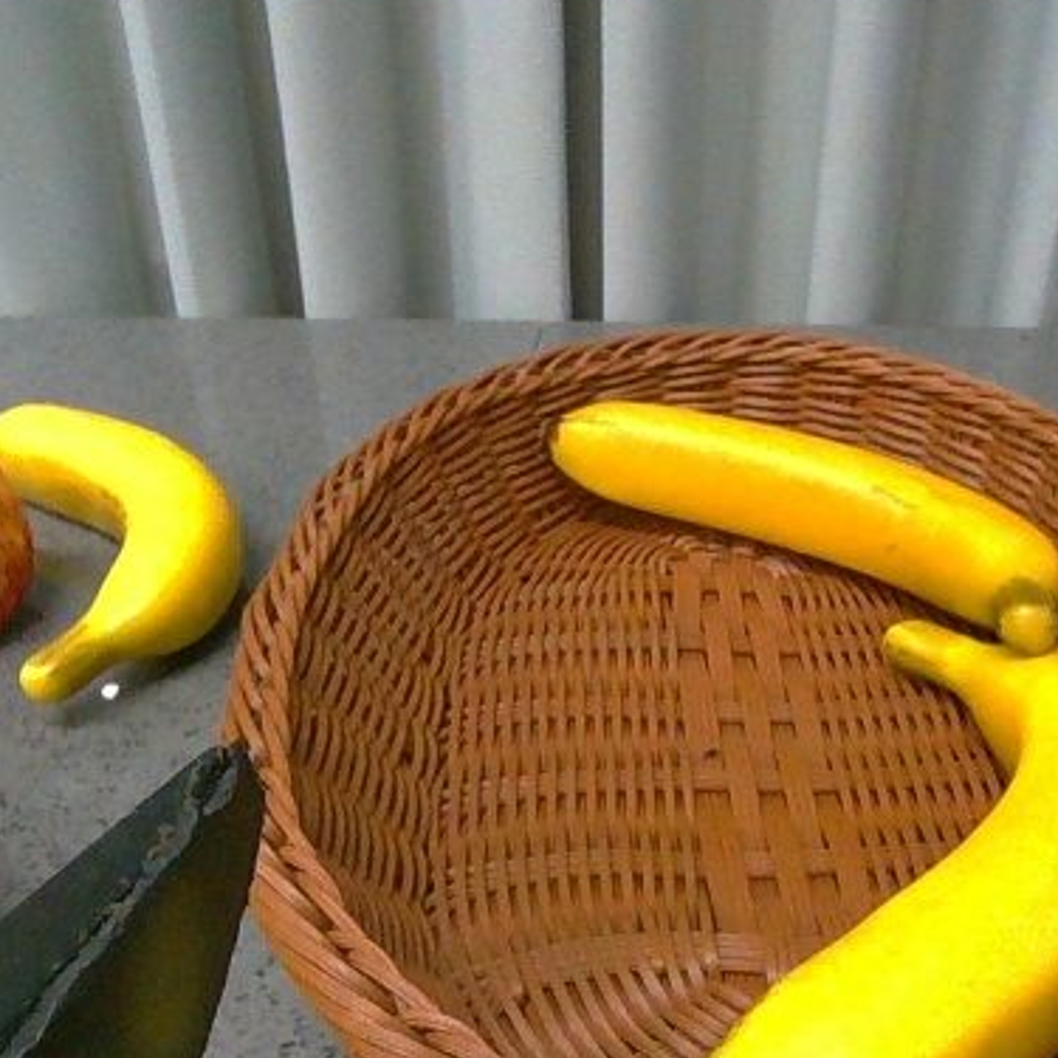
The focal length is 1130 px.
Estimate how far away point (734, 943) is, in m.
0.261
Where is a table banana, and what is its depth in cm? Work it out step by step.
Position in the image: (864, 512)
Opposite edges: (798, 550), (837, 444)
Size in the image = √((837 − 798)² + (550 − 444)²) = 113 px
True size ≈ 3.8 cm
Distance = focal length × true size / size in the image = 1130 × 3.8 / 113 = 38.0 cm
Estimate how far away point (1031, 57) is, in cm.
58.6
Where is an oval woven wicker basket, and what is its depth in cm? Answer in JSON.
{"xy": [596, 760], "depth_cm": 31.2}
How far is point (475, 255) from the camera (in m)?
0.644
